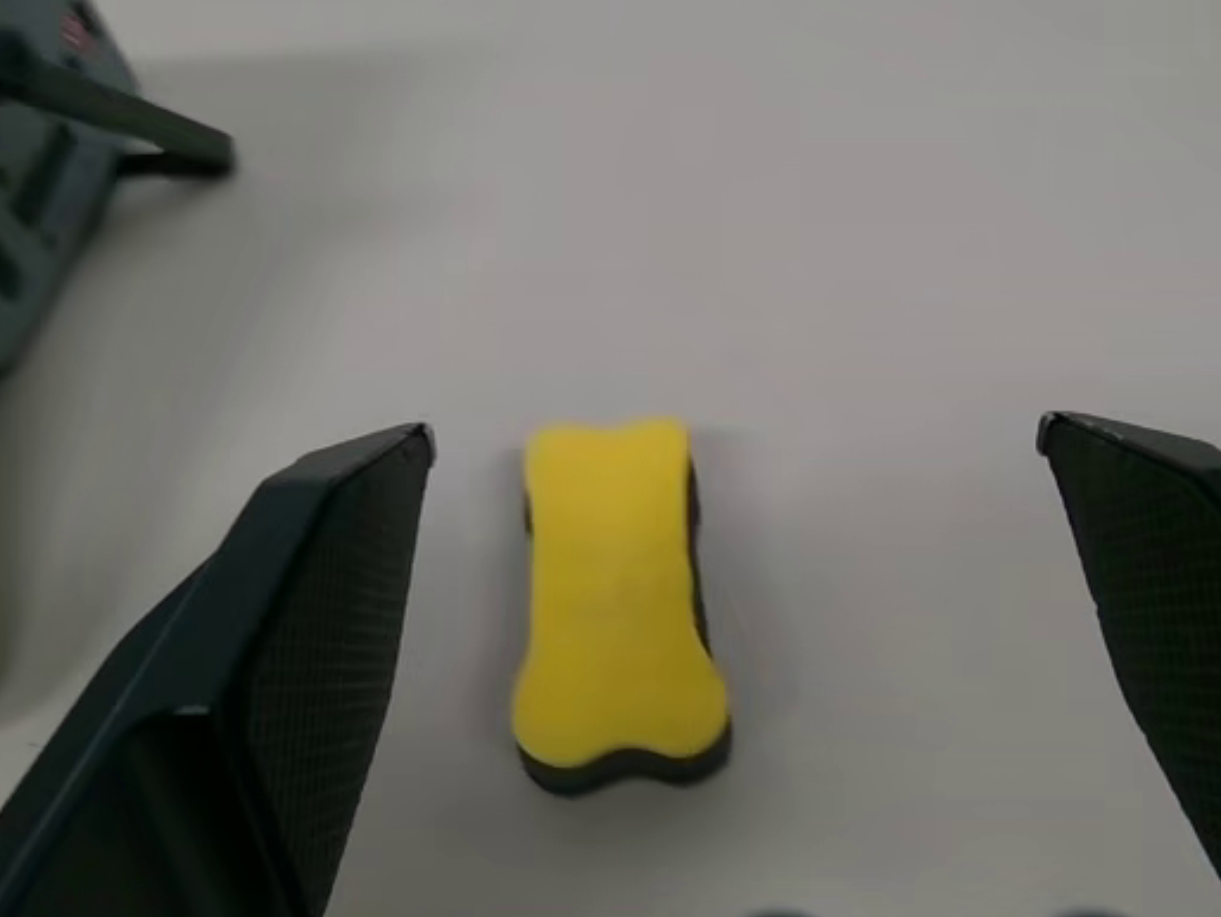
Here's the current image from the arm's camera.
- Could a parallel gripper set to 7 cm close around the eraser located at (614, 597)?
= yes
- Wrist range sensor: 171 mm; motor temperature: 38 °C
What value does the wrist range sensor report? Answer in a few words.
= 171 mm
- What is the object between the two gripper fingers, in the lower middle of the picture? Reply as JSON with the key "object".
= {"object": "whiteboard eraser"}
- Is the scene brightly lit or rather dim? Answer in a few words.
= Rather dim, with soft shadows.
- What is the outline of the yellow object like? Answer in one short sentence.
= It is a long shape with rounded corners, a narrower middle and inward-curving ends, a bit like a bone.
